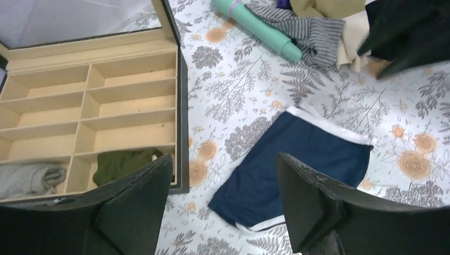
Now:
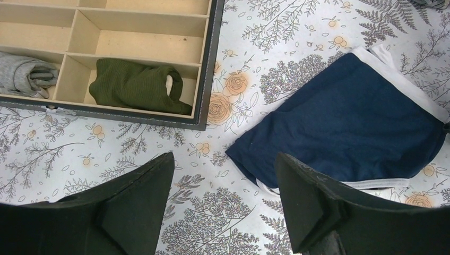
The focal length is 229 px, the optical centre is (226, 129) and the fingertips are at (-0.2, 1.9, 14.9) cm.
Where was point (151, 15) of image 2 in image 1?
[134, 114]
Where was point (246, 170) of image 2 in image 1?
[227, 217]
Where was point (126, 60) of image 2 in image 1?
[119, 151]
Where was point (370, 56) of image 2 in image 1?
[299, 110]
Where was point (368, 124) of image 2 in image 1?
[310, 160]
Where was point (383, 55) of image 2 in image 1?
[308, 108]
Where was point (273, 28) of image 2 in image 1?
[227, 104]
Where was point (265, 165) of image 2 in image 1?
[240, 209]
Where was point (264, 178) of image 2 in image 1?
[242, 220]
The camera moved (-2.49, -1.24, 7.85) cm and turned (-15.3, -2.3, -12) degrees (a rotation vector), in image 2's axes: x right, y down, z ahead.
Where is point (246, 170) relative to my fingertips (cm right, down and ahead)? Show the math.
Match in image 1: (227, 217)
Lens distortion: small
Corrected for the turn = (227, 217) rotated by (15.3, 2.3, 12) degrees = (225, 152)
Disparity in x = 225 − 246 = -21 px
Pixels from centre = 225 − 226 = -1 px
Depth = (focal length × move right − pixels from centre × move ahead) / disparity = (229 × (-2.49) − (-1) × 7.85) / (-21) = (-570.21 − (-7.85)) / (-21) = -562.36 / (-21) = 26.8 cm
Right of the camera = (x − centre x) × depth / focal length = (246 − 226) × 26.8 / 229 = 2.3 cm
Down from the camera = (y − centre y) × depth / focal length = (170 − 129) × 26.8 / 229 = 4.8 cm
Offset = (right, down, depth) − fingertips = (2.3, 4.8, 26.8) − (-0.2, 1.9, 14.9) = (2.5, 2.9, 11.9) cm
Between the fingers? no
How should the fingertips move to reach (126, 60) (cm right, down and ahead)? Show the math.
Match in image 1: (119, 151)
Lens distortion: small
Corrected for the turn = (119, 151) rotated by (15.3, 2.3, 12) degrees = (132, 68)
Disparity in y = 68 − 60 = 8 px, too small to triangulate
Depth by eye ≈ 25.7 cm
Right of the camera = (x − centre x) × depth / focal length = (126 − 226) × 25.7 / 229 = -11.2 cm
Down from the camera = (y − centre y) × depth / focal length = (60 − 129) × 25.7 / 229 = -7.7 cm
Offset = (right, down, depth) − fingertips = (-11.2, -7.7, 25.7) − (-0.2, 1.9, 14.9) = (-11.0, -9.6, 10.8) cm
Between the fingers? no
